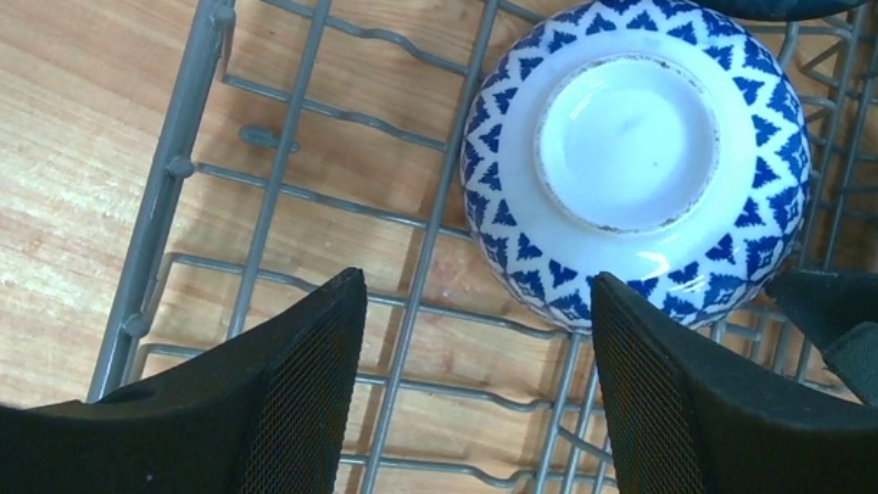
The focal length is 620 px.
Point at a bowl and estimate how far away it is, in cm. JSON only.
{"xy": [634, 161], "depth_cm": 15.9}
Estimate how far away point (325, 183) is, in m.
0.214
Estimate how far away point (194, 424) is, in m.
0.062
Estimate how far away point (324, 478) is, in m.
0.110
